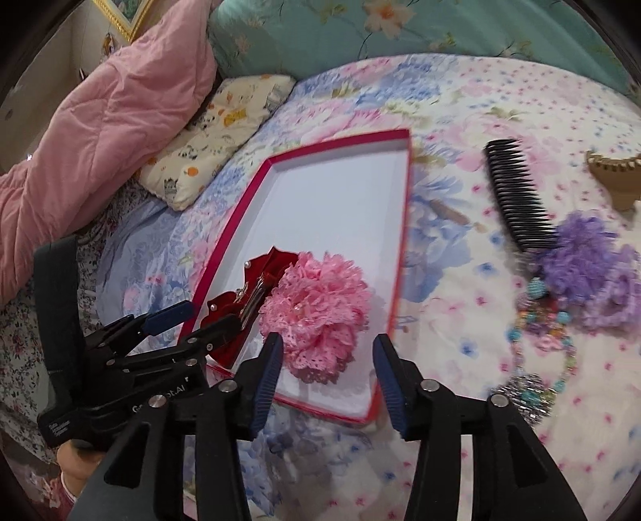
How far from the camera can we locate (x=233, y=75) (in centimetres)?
52.7

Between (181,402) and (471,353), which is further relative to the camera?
(471,353)

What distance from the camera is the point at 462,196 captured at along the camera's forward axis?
0.195 metres

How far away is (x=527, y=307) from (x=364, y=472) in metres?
0.164

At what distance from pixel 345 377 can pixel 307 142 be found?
347 millimetres

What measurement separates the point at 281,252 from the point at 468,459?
23.7 cm

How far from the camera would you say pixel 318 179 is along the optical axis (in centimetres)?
29.0

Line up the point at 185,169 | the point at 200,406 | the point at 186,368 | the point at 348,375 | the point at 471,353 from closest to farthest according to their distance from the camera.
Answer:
the point at 200,406
the point at 186,368
the point at 471,353
the point at 348,375
the point at 185,169

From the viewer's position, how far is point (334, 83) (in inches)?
15.90

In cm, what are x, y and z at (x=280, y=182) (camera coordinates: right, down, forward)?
(-6.3, -12.9, 32.5)

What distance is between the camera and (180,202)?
42.4 centimetres

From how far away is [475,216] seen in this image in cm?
18.2

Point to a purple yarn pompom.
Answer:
[589, 273]

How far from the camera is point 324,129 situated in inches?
13.94

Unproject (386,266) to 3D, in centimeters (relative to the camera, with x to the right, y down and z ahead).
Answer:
(5.0, -0.7, 19.6)

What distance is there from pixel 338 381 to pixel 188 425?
0.123m

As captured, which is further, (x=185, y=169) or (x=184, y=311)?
(x=185, y=169)

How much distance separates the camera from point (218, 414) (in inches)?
2.43
